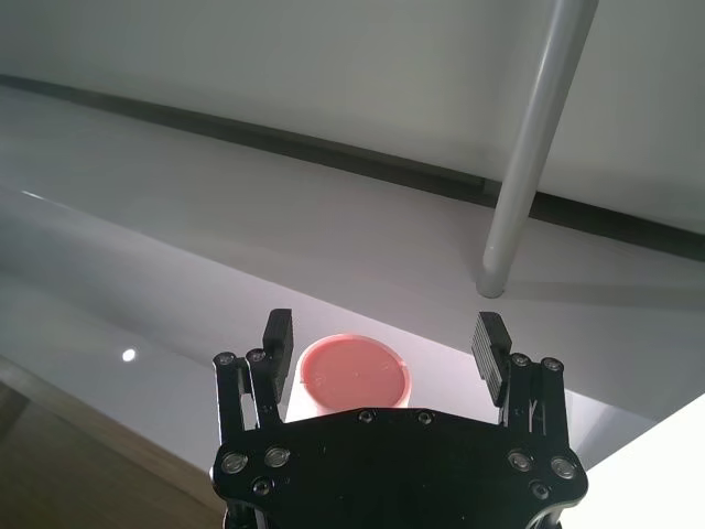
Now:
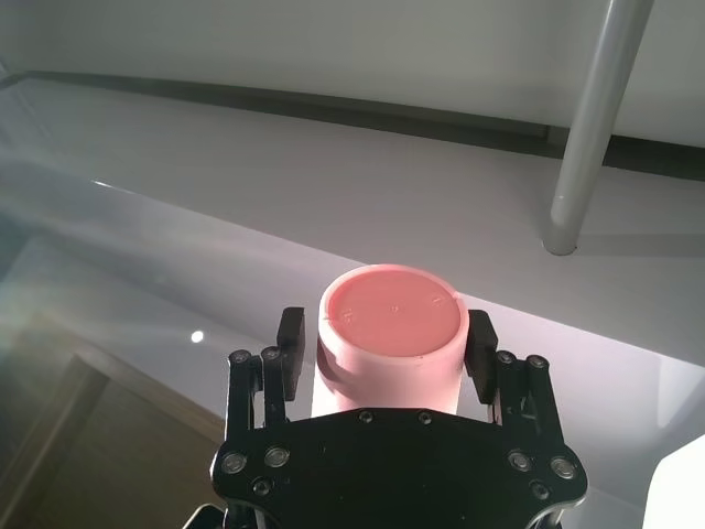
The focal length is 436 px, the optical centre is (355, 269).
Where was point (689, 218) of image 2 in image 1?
[596, 269]
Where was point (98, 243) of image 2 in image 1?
[27, 254]
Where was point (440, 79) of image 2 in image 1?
[389, 127]
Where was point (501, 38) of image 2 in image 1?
[446, 98]
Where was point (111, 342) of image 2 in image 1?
[34, 360]
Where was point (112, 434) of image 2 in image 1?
[27, 461]
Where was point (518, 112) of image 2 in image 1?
[458, 164]
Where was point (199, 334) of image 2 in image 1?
[131, 352]
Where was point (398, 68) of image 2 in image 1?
[351, 113]
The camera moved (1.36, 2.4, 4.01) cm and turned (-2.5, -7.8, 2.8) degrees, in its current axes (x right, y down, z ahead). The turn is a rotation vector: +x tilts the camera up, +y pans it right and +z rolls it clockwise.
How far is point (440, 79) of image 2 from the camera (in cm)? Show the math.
Same point in image 1: (389, 127)
Lens distortion: small
With the camera's turn undone = (389, 127) rotated by (2.5, 7.8, -2.8) degrees = (443, 100)
Disparity in y = 100 - 79 = 21 px
Pixels from centre = 100 - 269 = -169 px
Depth = (focal length * move down - pixels from centre * move ahead) / disparity = (436 * 2.4 - (-169) * 4.01) / 21 = (1046.4 - (-677.69)) / 21 = 1724.09 / 21 = 82.1 cm
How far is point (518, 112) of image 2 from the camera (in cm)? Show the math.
Same point in image 1: (458, 164)
Lens distortion: small
With the camera's turn undone = (458, 164) rotated by (2.5, 7.8, -2.8) degrees = (519, 132)
Disparity in y = 132 - 112 = 20 px
Pixels from centre = 132 - 269 = -137 px
Depth = (focal length * move down - pixels from centre * move ahead) / disparity = (436 * 2.4 - (-137) * 4.01) / 20 = (1046.4 - (-549.37)) / 20 = 1595.77 / 20 = 79.8 cm
